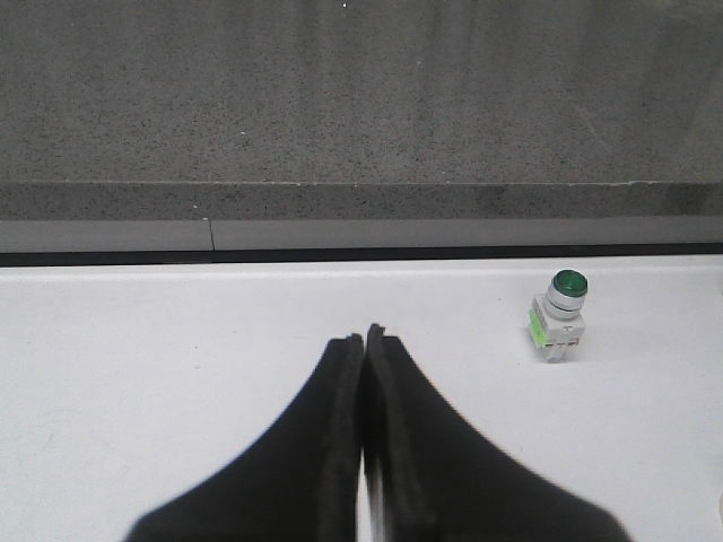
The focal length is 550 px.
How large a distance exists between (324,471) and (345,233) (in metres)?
0.458

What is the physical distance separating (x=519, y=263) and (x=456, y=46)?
0.312 meters

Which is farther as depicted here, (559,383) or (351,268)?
(351,268)

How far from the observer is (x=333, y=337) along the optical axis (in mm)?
462

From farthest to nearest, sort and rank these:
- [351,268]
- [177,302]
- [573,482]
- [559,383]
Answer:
[351,268]
[177,302]
[559,383]
[573,482]

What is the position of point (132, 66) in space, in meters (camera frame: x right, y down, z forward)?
(-0.252, -0.197, 0.612)

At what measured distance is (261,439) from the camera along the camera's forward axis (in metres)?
0.079

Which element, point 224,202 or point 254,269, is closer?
point 224,202

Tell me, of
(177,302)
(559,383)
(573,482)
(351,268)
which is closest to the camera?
(573,482)

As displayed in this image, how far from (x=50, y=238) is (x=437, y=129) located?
0.372 meters

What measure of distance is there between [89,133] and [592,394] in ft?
1.584

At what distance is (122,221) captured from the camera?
49.1 centimetres

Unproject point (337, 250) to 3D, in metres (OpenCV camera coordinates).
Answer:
(-0.025, 0.004, 0.544)

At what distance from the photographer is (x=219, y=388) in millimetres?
425

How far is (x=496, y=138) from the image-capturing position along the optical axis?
53.5 centimetres

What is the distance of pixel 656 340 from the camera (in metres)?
0.480

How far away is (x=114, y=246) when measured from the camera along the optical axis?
1.689ft

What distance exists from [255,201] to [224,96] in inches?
6.31

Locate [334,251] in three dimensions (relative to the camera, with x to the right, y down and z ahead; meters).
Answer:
(-0.027, 0.005, 0.545)

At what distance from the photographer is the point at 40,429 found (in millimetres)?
394

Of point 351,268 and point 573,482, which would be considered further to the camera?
point 351,268

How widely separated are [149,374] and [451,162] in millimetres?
310

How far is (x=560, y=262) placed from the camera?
549 mm
